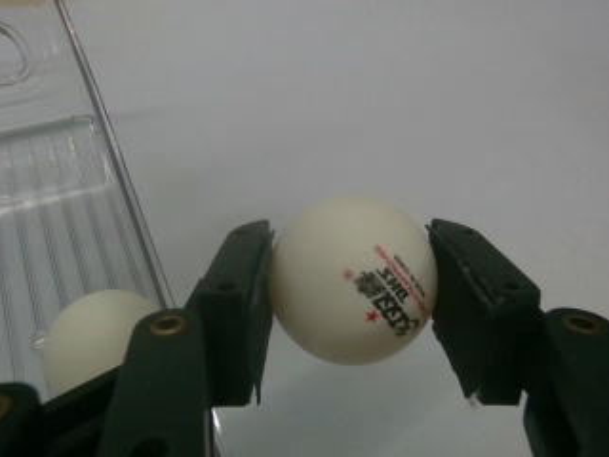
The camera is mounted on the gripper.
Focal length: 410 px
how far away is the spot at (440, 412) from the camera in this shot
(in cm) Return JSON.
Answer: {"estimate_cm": 17}
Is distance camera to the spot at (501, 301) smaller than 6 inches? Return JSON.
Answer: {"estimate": true}
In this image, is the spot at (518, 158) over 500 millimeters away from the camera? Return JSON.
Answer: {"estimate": false}
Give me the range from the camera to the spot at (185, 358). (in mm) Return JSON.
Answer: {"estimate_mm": 62}
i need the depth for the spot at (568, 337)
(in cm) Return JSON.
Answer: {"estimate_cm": 6}
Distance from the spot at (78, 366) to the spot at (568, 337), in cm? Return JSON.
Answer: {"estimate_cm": 12}
